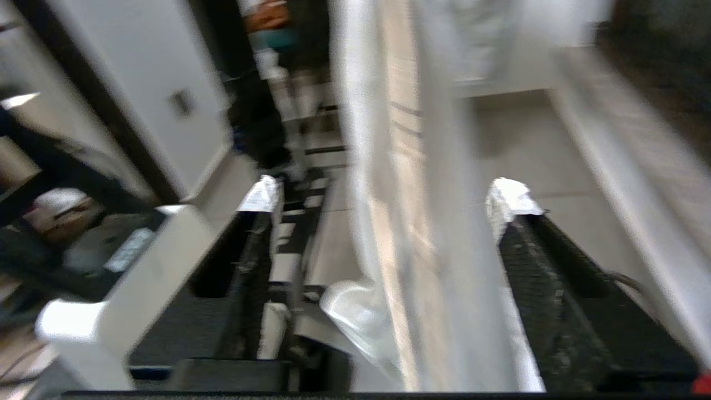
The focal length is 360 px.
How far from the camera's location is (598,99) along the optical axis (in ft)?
3.42

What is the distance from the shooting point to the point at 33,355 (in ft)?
3.70

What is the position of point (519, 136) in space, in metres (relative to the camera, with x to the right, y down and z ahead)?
(0.648, -0.259, 1.423)

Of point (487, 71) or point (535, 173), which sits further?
point (535, 173)

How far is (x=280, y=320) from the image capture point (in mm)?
506

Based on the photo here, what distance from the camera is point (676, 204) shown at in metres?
0.72

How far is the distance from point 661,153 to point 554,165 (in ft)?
1.43

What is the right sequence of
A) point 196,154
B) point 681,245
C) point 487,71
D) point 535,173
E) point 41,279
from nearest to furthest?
1. point 41,279
2. point 681,245
3. point 487,71
4. point 535,173
5. point 196,154

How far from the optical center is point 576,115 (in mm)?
1238

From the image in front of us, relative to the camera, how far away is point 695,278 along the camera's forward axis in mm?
684

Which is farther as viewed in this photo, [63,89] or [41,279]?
[63,89]

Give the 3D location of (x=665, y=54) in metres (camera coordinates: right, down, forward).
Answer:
(0.760, -0.364, 0.873)

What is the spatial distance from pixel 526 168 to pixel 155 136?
1.39 meters

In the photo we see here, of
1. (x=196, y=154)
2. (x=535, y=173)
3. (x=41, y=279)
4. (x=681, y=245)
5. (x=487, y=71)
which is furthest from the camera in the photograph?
(x=196, y=154)

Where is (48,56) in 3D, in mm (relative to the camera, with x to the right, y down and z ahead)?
(-914, -433, 1059)

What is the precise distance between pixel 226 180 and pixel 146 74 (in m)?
0.57

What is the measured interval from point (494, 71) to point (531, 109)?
2.168ft

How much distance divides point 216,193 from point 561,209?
1.41 metres

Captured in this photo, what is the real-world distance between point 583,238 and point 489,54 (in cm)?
58.5

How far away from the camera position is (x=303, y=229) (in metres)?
0.62

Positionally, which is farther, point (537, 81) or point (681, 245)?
point (537, 81)

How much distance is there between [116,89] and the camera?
4.001 feet

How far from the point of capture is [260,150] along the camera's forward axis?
0.61m
